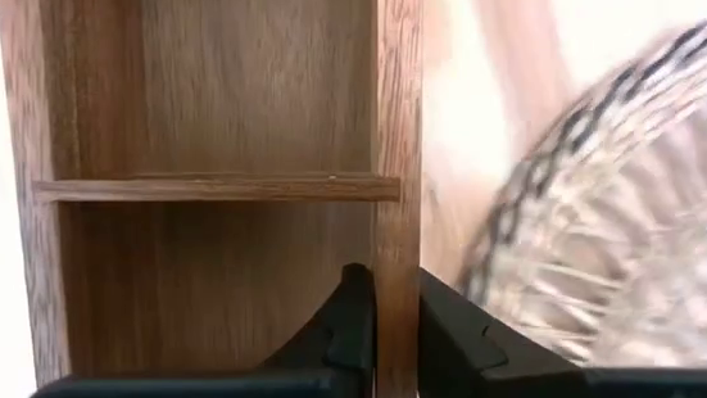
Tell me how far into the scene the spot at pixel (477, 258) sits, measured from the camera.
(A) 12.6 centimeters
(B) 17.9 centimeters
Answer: B
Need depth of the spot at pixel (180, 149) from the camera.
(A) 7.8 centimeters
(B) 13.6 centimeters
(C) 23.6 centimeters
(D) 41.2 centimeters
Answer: B
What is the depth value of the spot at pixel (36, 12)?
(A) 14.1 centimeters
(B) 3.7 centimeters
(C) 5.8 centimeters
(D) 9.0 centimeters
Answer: D
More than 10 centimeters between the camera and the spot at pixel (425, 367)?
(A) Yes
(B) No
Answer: B
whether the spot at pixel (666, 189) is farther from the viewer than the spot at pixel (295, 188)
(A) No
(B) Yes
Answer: B
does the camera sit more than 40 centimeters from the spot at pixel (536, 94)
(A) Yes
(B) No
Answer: B
